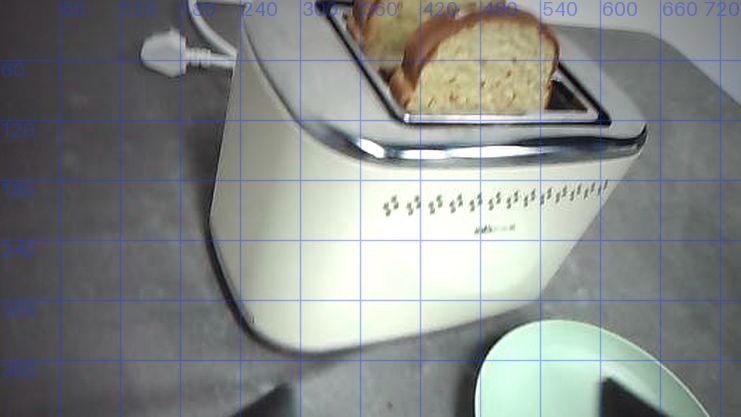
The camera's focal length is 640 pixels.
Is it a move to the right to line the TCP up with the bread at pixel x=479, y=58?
Yes.
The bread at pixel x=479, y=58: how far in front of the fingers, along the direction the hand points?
0.261 meters.
